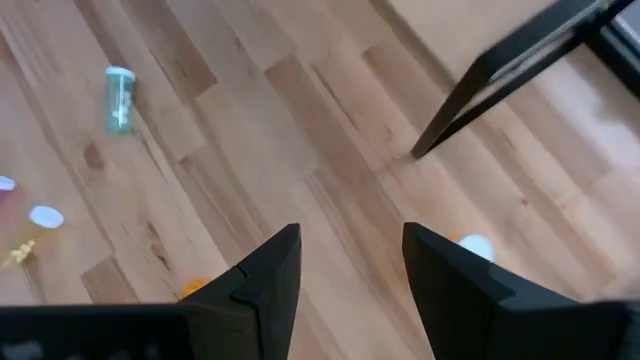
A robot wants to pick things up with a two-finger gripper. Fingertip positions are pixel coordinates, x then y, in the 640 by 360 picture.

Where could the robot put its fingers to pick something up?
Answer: [[107, 86], [143, 88]]

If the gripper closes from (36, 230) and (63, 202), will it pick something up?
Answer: Yes

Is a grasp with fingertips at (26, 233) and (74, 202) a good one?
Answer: Yes

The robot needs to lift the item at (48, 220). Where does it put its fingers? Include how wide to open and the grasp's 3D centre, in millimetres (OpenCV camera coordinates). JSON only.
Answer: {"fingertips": [[37, 229], [63, 205]], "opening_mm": 34, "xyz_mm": [-280, 38, 325]}

